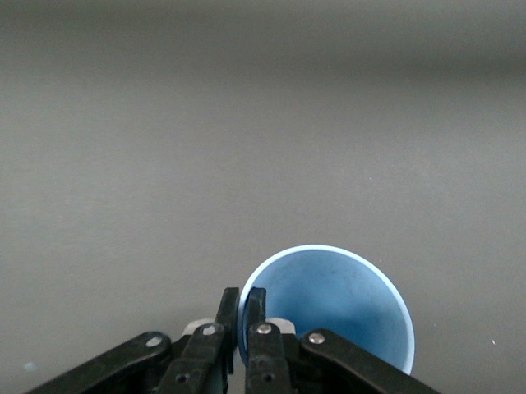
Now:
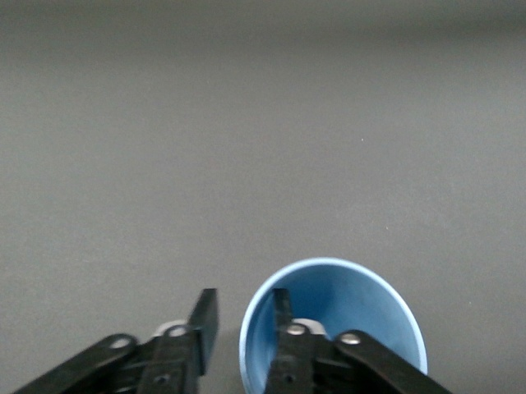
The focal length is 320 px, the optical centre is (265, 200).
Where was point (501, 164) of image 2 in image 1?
[484, 210]
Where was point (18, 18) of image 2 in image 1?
[55, 24]
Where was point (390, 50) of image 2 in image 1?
[407, 87]
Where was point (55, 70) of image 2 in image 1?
[94, 86]
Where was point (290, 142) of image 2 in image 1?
[307, 177]
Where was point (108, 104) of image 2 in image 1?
[145, 127]
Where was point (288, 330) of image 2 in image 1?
on the gripper
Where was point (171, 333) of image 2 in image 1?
on the gripper
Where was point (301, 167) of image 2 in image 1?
[314, 202]
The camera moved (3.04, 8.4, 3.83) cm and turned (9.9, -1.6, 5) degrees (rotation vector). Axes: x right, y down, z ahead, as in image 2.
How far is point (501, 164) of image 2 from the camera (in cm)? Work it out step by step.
In image 1: (484, 210)
Lens distortion: small
Without the rotation = (484, 210) rotated by (-9.9, 1.6, -5) degrees = (503, 246)
Disparity in y = 246 - 164 = 82 px
Pixels from centre = 246 - 200 = 46 px
Depth = (focal length * move down - pixels from centre * move ahead) / disparity = (320 * 8.4 - 46 * 3.83) / 82 = (2688 - 176.18) / 82 = 2511.82 / 82 = 30.6 cm
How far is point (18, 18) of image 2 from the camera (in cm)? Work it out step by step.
In image 1: (55, 24)
Lens distortion: small
Without the rotation = (55, 24) rotated by (-9.9, 1.6, -5) degrees = (70, 109)
Disparity in y = 109 - 18 = 91 px
Pixels from centre = 109 - 200 = -91 px
Depth = (focal length * move down - pixels from centre * move ahead) / disparity = (320 * 8.4 - (-91) * 3.83) / 91 = (2688 - (-348.53)) / 91 = 3036.53 / 91 = 33.4 cm
